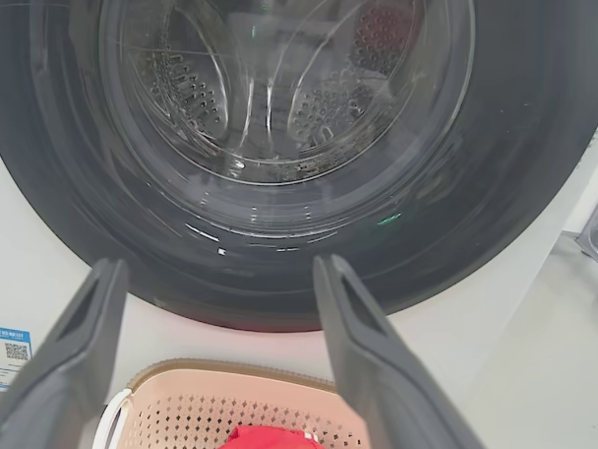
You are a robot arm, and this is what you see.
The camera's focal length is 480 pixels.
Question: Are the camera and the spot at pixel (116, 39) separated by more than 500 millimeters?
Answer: no

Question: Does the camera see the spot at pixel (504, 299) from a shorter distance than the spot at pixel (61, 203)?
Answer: no

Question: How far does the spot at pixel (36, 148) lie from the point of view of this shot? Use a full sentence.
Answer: The distance from the camera to the spot at pixel (36, 148) is 343 millimeters.

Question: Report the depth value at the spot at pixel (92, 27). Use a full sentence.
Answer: The range from the camera to the spot at pixel (92, 27) is 331 millimeters.

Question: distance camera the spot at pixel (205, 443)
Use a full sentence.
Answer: The spot at pixel (205, 443) has a depth from the camera of 445 millimeters.

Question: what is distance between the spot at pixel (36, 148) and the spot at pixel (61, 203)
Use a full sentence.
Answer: The estimated distance from the spot at pixel (61, 203) to the spot at pixel (36, 148) is 48 millimeters.

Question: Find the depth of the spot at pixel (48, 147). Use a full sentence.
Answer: The spot at pixel (48, 147) has a depth from the camera of 345 millimeters.

